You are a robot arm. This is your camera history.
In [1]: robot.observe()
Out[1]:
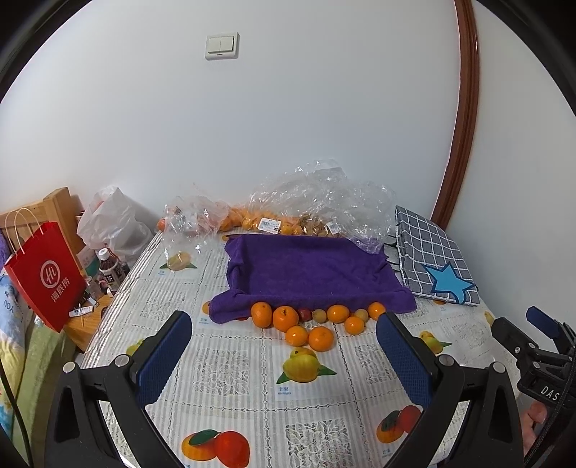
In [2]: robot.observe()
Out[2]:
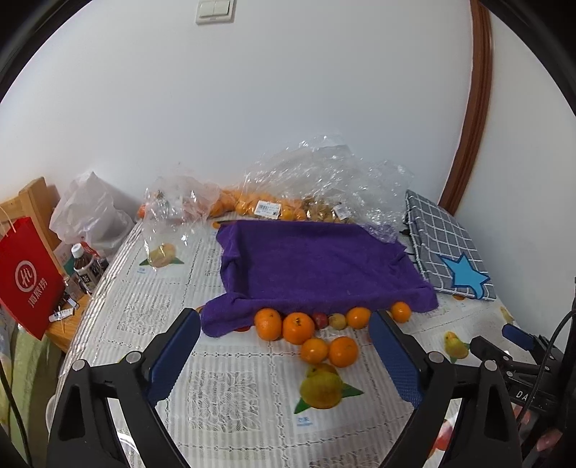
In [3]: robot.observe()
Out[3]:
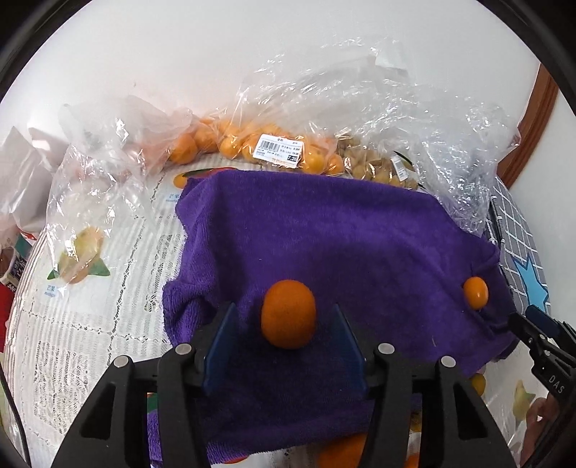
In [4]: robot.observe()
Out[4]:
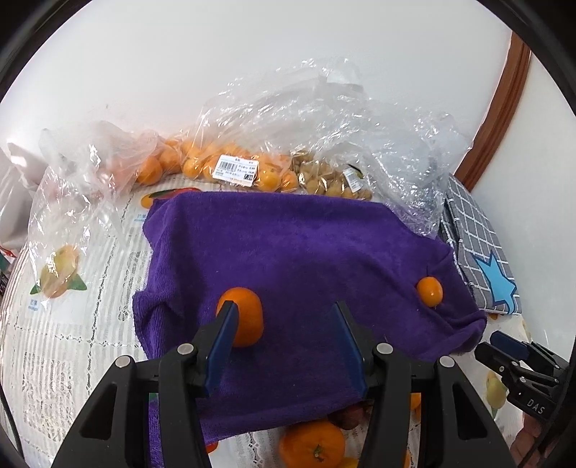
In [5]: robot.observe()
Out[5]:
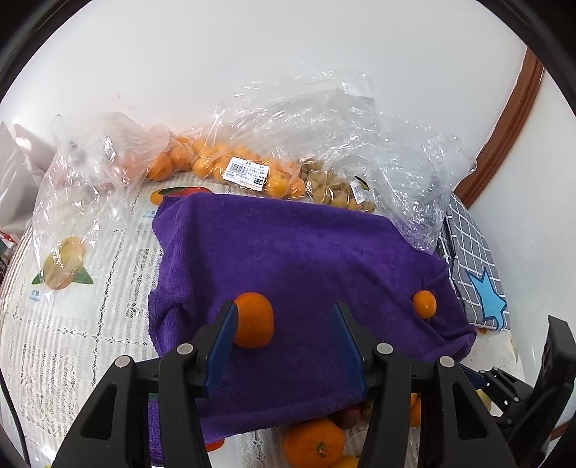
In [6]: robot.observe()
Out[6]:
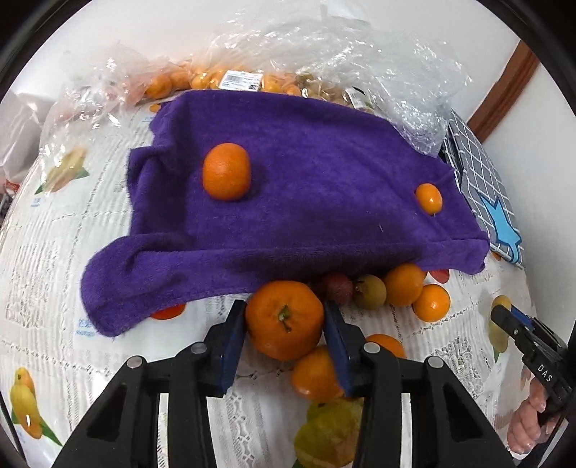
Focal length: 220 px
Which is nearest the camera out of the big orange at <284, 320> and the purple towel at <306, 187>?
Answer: the big orange
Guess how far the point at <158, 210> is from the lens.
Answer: roughly 120 mm
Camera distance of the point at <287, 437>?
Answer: roughly 95 mm
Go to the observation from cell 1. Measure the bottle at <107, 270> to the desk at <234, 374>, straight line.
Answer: roughly 424 mm
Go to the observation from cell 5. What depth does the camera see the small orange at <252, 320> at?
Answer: roughly 143 mm
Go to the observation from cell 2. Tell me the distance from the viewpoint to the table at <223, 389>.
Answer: roughly 208 mm
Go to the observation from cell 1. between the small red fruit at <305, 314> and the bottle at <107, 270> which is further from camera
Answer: the bottle
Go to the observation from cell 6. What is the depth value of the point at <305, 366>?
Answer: roughly 100 mm
